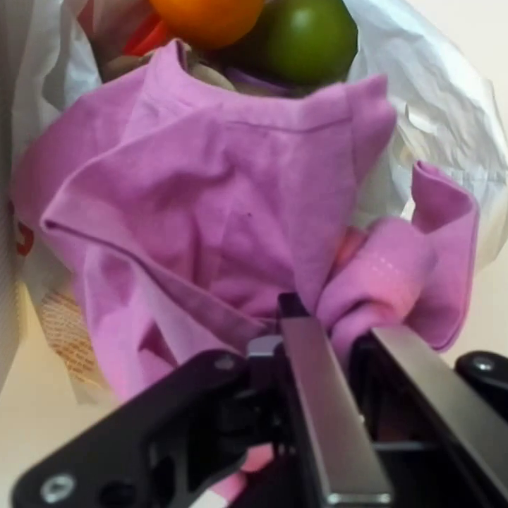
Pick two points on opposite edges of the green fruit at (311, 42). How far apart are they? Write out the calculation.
Physical size: about 6.6 cm
Edge pixels: (253, 42), (356, 42)
Size in the image = 356 - 253 = 103 px
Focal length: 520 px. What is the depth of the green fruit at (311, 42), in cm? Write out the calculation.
Distance = focal length * physical size / size in the image = 520 * 6.6 / 103 = 33.3 cm
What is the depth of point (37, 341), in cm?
42.4
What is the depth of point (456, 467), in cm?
8.7
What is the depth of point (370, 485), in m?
0.071
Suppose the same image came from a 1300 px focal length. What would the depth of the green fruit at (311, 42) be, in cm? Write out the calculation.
Distance = focal length * physical size / size in the image = 1300 * 6.6 / 103 = 83.3 cm
